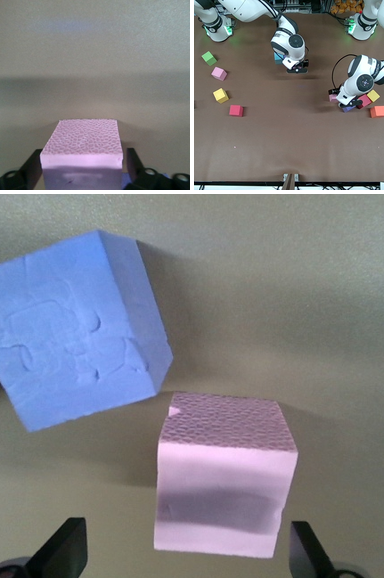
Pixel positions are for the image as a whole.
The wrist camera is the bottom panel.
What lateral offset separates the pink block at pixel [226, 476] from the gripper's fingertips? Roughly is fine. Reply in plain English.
Estimate: 17 mm right.
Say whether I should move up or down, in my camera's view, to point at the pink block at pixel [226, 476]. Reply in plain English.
Looks like up.
